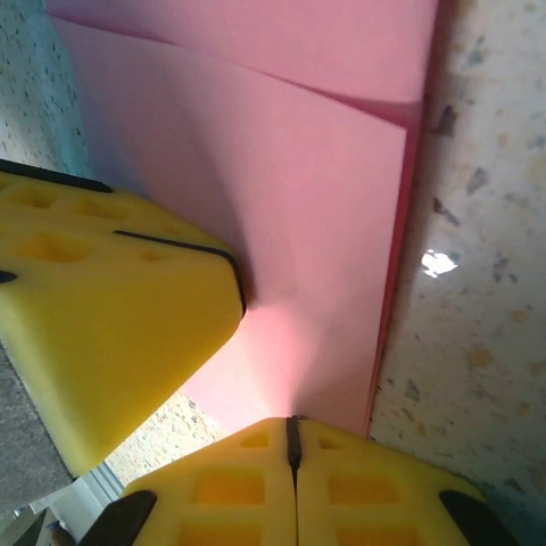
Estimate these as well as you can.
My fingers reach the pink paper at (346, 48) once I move 0.5 centimeters to the right, 7.3 centimeters up and 0.9 centimeters back.
